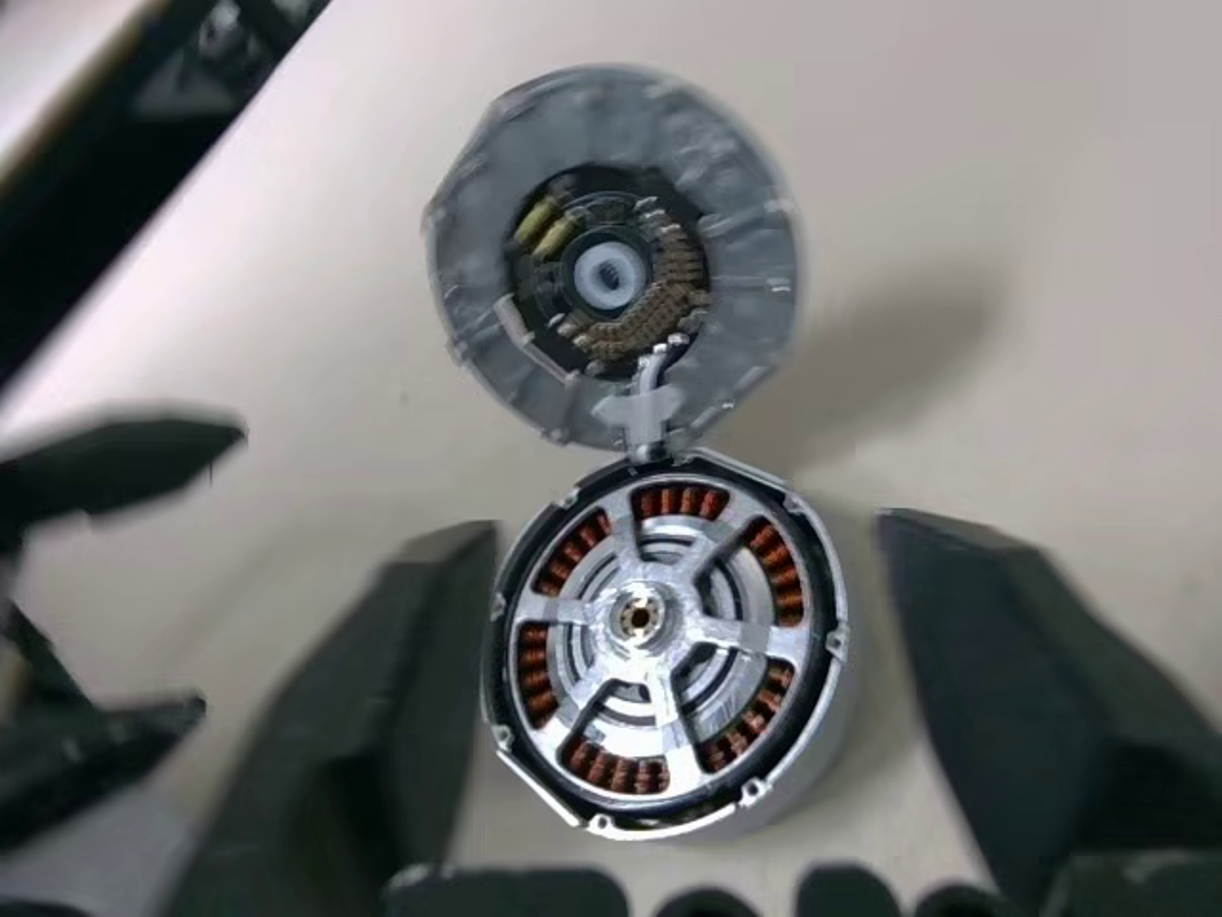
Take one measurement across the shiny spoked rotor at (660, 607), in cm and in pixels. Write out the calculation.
Actual size ~ 8.5 cm
Edges: (643, 468), (688, 832)
Size in the image = sqrt((688 - 643)**2 + (832 - 468)**2) = 367 px
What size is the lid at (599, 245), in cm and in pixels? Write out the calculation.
Actual size ~ 8.6 cm
Edges: (470, 142), (762, 376)
Size in the image = sqrt((762 - 470)**2 + (376 - 142)**2) = 374 px
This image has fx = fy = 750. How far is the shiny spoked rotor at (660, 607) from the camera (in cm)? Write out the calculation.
Depth = focal length * actual size / size in the image = 750 * 8.5 / 367 = 17.4 cm
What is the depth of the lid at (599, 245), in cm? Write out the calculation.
Depth = focal length * actual size / size in the image = 750 * 8.6 / 374 = 17.2 cm
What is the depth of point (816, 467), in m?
0.205
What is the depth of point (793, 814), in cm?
17.0
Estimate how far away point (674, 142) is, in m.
0.158
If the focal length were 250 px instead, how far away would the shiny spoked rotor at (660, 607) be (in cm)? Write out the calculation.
Depth = focal length * actual size / size in the image = 250 * 8.5 / 367 = 5.8 cm
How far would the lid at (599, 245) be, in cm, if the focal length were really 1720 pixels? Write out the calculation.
Depth = focal length * actual size / size in the image = 1720 * 8.6 / 374 = 39.6 cm
